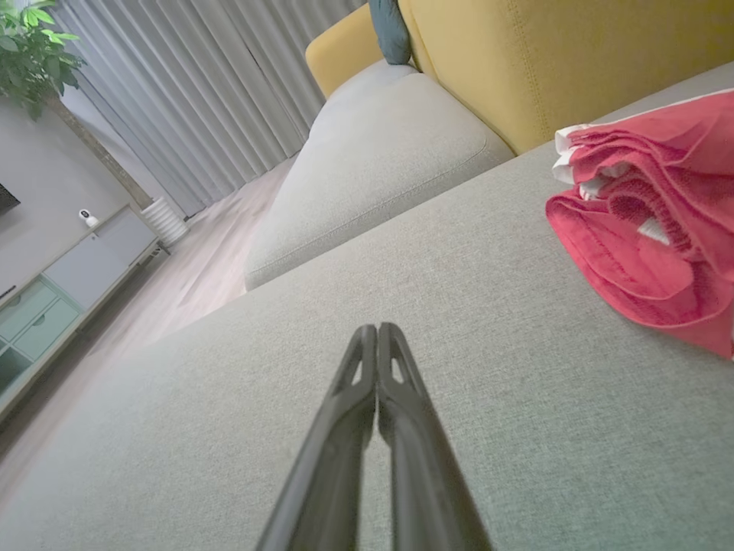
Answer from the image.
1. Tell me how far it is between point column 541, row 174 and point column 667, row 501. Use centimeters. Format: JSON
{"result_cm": 30}
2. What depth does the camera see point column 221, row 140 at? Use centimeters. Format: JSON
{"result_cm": 380}
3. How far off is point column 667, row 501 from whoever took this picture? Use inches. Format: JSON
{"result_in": 5}
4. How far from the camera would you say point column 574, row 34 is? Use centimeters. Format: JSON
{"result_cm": 47}
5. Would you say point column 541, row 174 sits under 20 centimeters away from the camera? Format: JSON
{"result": false}
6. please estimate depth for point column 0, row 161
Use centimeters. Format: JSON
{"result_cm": 257}
